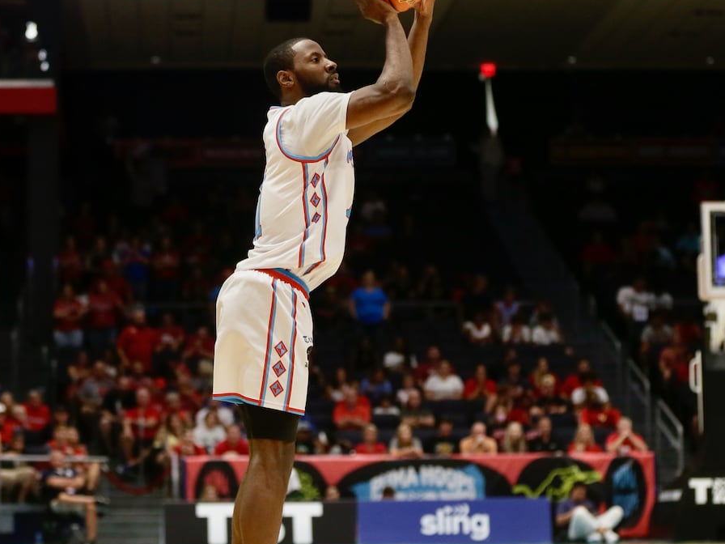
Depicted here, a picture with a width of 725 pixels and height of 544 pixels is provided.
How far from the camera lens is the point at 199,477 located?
51.1 ft

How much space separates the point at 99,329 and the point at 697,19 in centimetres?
1269

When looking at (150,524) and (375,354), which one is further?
(375,354)

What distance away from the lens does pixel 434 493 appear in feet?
52.7

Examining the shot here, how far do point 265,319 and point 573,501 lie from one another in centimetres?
1194

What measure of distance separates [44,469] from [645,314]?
10.5 metres

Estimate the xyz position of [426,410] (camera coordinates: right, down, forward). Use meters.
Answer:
(0.86, 1.88, 18.28)

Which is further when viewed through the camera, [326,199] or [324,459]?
[324,459]

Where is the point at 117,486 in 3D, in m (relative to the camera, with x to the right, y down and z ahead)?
(-3.07, 2.68, 16.73)

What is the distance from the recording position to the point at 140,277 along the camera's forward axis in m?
22.4

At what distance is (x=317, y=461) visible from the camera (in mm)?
15881

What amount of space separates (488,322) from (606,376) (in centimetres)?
201

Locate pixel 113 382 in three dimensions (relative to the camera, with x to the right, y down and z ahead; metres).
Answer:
(-3.48, 1.55, 18.67)

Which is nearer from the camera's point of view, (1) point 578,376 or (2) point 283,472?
(2) point 283,472

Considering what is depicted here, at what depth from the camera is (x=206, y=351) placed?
19544 mm

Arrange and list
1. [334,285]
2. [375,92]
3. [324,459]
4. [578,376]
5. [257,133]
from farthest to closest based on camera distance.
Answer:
[257,133]
[334,285]
[578,376]
[324,459]
[375,92]

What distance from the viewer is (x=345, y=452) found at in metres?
17.0

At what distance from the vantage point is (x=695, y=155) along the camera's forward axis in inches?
1165

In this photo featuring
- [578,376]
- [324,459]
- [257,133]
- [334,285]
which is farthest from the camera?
[257,133]

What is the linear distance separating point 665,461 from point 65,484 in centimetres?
841

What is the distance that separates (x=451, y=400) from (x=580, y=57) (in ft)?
40.3

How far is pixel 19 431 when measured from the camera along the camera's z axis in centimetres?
1609

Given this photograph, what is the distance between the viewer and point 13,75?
19.8 m
